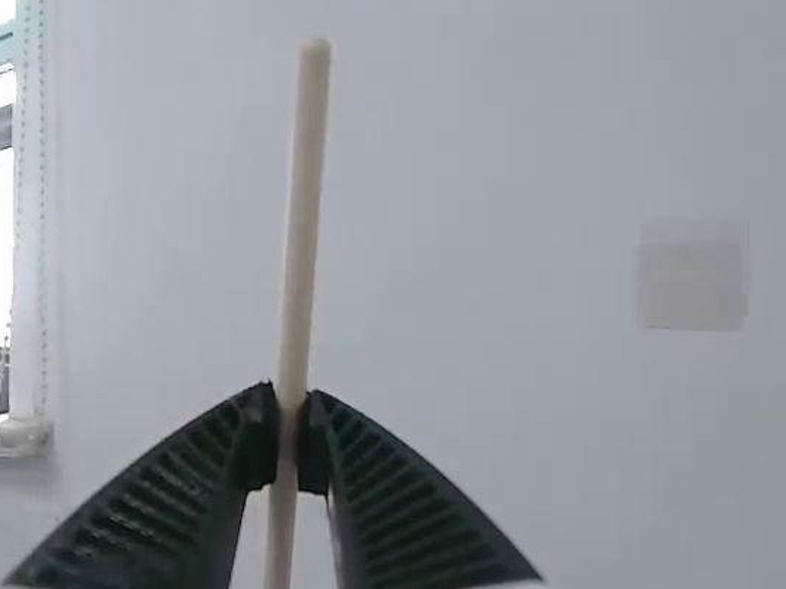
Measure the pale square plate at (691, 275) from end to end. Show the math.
True size ≈ 6.5 cm
Opposite edges: (693, 222), (693, 329)
Apparent size = 329 - 222 = 107 px
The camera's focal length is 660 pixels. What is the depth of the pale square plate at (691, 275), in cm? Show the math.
Depth = focal length × true size / apparent size = 660 × 6.5 / 107 = 40.1 cm
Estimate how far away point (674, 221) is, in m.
0.408
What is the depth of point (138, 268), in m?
0.608
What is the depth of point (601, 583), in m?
0.416
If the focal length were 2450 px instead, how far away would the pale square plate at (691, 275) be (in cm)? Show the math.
Depth = focal length × true size / apparent size = 2450 × 6.5 / 107 = 148.8 cm
